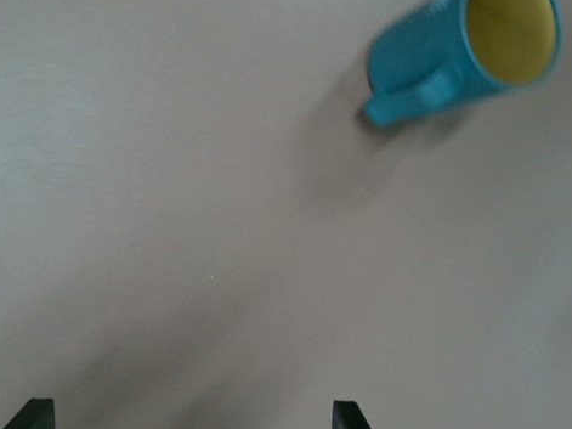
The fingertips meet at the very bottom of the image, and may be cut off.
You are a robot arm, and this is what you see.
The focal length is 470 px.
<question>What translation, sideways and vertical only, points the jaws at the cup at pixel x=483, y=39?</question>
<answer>Right by 7.3in, up by 7.1in.</answer>
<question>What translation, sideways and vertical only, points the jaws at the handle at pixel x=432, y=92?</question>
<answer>Right by 5.3in, up by 5.3in.</answer>
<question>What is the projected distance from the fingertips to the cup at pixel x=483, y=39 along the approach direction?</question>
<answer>6.7in.</answer>
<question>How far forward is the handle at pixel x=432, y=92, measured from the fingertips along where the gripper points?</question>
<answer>5.1in.</answer>
